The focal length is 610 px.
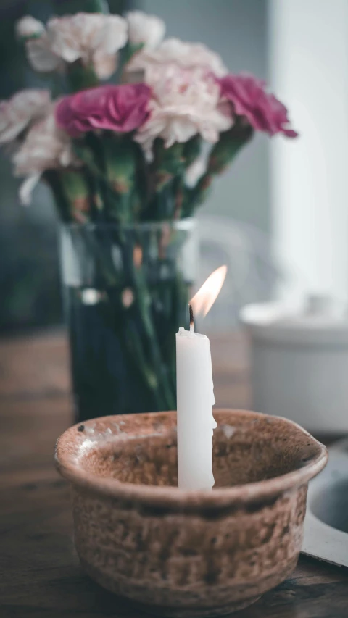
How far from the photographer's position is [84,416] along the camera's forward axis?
655 mm

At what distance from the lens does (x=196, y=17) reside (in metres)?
3.01

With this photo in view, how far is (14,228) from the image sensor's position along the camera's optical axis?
2883 mm

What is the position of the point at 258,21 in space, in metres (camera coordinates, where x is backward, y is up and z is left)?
(-3.11, 1.47, -0.43)

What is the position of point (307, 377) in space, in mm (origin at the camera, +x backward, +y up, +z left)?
(-690, -77, -151)

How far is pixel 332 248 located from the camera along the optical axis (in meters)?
3.56

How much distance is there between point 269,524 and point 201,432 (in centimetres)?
7

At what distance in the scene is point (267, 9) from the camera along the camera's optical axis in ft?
10.3

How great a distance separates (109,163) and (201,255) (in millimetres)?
2134

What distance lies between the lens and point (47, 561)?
0.43m

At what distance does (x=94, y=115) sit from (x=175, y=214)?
14cm

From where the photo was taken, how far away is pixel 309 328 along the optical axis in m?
0.68

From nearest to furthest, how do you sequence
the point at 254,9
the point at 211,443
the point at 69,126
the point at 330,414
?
the point at 211,443 → the point at 69,126 → the point at 330,414 → the point at 254,9

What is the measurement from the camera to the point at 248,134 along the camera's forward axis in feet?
2.12

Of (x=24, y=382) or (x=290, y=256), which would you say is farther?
(x=290, y=256)

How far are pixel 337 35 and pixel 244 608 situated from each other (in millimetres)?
3478

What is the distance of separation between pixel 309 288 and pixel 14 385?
2295 millimetres

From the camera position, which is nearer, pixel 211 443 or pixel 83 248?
pixel 211 443

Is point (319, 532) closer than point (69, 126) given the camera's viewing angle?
Yes

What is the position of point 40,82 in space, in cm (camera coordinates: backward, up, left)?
(-279, 103, 61)

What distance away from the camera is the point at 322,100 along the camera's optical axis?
11.2ft

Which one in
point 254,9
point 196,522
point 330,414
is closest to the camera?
point 196,522

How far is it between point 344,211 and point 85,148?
316cm
